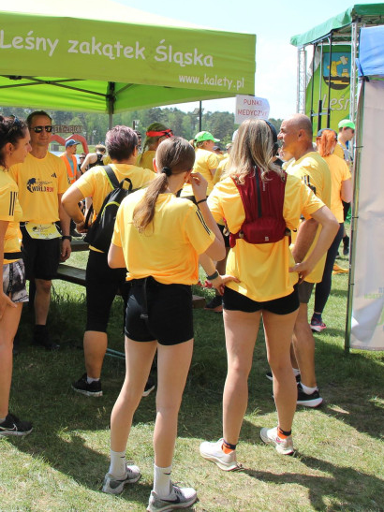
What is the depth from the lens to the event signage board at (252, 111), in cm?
500.8
